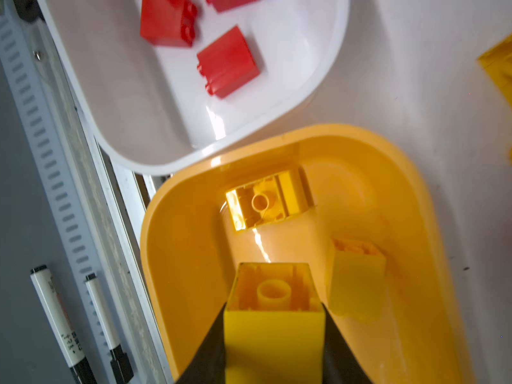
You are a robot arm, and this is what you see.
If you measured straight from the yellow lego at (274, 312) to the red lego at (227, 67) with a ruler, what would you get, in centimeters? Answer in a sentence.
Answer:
The distance separating the yellow lego at (274, 312) and the red lego at (227, 67) is roughly 16.2 cm.
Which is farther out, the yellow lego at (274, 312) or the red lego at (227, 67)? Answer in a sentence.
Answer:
Of the pair the yellow lego at (274, 312) and the red lego at (227, 67), the one farther out is the red lego.
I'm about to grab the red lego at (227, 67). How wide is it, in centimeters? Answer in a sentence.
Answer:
A gripper closing on the red lego at (227, 67) needs an opening of about 3.8 cm.
